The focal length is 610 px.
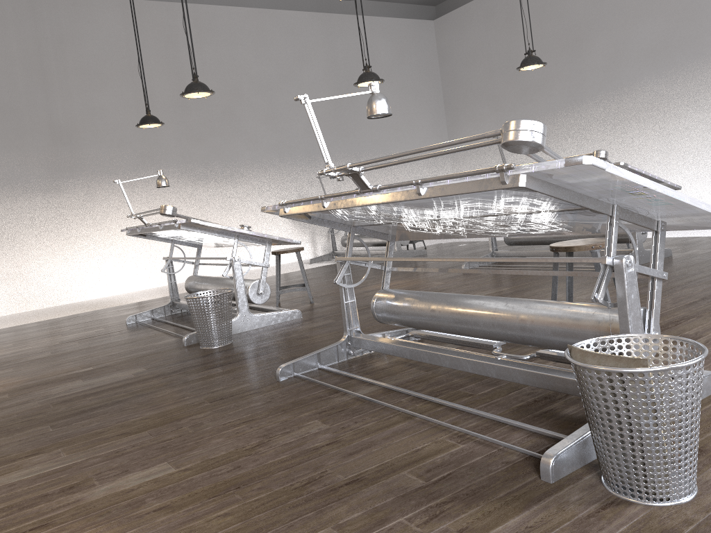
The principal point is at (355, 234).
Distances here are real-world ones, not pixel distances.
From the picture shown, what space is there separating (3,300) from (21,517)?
7200 millimetres

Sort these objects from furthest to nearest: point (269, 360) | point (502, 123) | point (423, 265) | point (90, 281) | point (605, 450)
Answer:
point (502, 123) → point (90, 281) → point (423, 265) → point (269, 360) → point (605, 450)

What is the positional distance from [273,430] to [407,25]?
11007 mm

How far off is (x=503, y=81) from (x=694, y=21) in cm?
347

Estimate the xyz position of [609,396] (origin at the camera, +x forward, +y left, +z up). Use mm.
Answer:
(1569, -647, -414)

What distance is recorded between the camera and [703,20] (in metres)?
8.32

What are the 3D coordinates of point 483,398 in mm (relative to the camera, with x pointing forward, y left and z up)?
(2525, -526, -675)

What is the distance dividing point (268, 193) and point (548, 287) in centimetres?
641

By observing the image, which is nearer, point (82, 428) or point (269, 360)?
point (82, 428)

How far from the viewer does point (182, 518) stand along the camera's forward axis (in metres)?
1.83

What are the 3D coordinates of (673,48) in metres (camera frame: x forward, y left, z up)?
(8.70, -4.50, 2.62)

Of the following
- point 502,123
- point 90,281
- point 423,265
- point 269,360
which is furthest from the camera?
point 502,123

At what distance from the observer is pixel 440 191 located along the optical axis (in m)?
2.13

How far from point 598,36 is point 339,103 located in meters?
4.48

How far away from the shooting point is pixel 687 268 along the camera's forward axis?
4.91 metres

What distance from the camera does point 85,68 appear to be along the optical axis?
8.88m

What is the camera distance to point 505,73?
36.9ft

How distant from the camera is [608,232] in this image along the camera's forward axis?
2064 mm

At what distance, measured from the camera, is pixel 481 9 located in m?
11.5

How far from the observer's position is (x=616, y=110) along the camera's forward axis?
955cm

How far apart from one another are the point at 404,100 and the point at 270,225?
152 inches

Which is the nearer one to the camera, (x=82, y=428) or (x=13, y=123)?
(x=82, y=428)
